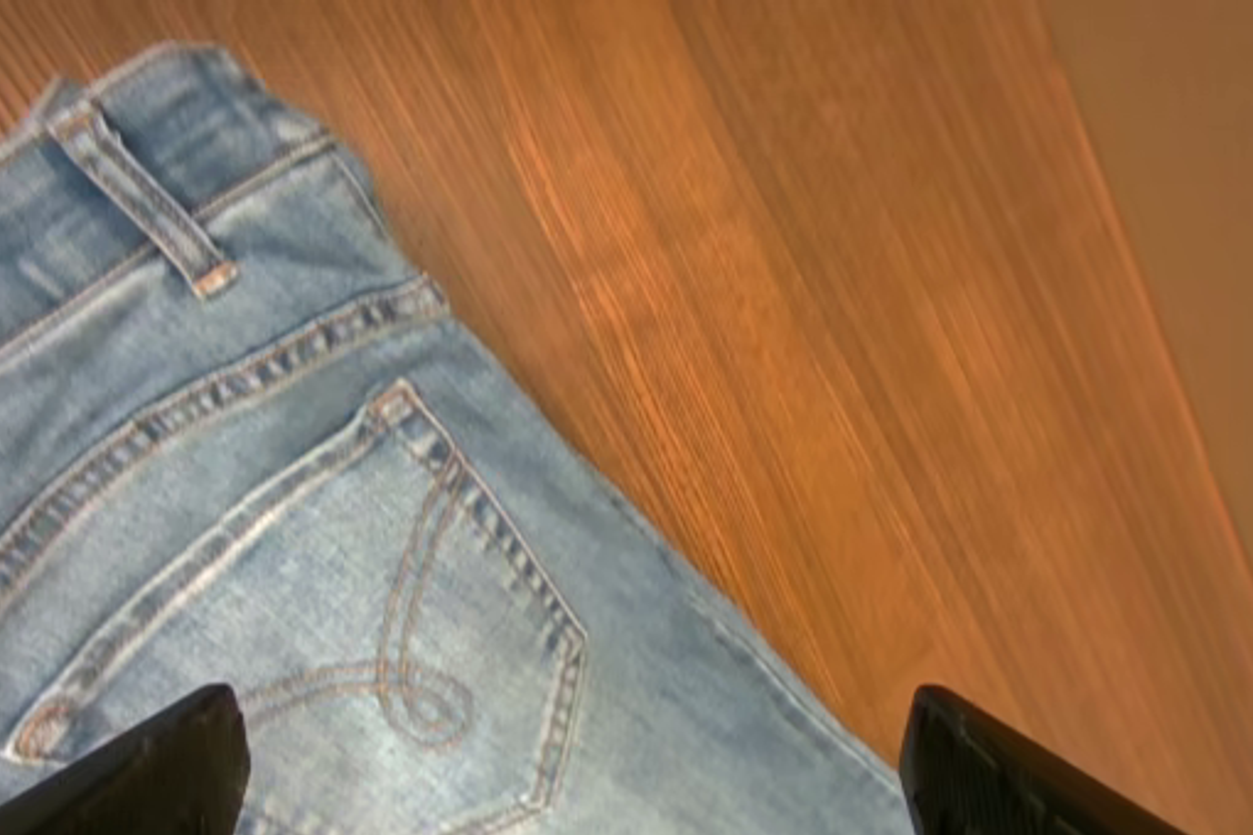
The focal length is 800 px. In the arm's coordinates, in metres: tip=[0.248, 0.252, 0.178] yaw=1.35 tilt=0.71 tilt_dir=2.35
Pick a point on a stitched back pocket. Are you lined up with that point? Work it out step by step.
Stitched back pocket: pixel (359, 600)
Where the gripper would land if it went straight down: (333, 605)
Gap right in the image ≈ 0.008 m
Gap up in the image ≈ 0.001 m
Image right, in the arm's axes = (cos(yaw), sin(yaw)) = (cos(1.35), sin(1.35)) = (0.219, 0.976)
Image up, in the arm's axes = (-sin(yaw), cos(yaw)) = (-0.976, 0.219)
Move = gap right · image right + gap up · image up = 0.008 · (0.219, 0.976) + 0.001 · (-0.976, 0.219) = (0.001, 0.008) m
New position = tip + move = (0.248, 0.252) + (0.001, 0.008) = (0.249, 0.260) m
Distance to move = √(0.001² + 0.008²) = 0.008 m
Lined up (within 0.02 m)? 0.008 < 0.02, so yes
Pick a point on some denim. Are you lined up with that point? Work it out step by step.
Denim: pixel (178, 465)
Where the gripper would land if it went straight down: (333, 605)
Gap right in the image ≈ -0.051 m
Gap up in the image ≈ 0.045 m
Image right, in the arm's axes = (cos(yaw), sin(yaw)) = (cos(1.35), sin(1.35)) = (0.219, 0.976)
Image up, in the arm's axes = (-sin(yaw), cos(yaw)) = (-0.976, 0.219)
Move = gap right · image right + gap up · image up = -0.051 · (0.219, 0.976) + 0.045 · (-0.976, 0.219) = (-0.055, -0.040) m
New position = tip + move = (0.248, 0.252) + (-0.055, -0.040) = (0.193, 0.212) m
Distance to move = √((-0.055)² + (-0.040)²) = 0.068 m
Lined up (within 0.02 m)? 0.068 ≥ 0.02, so no
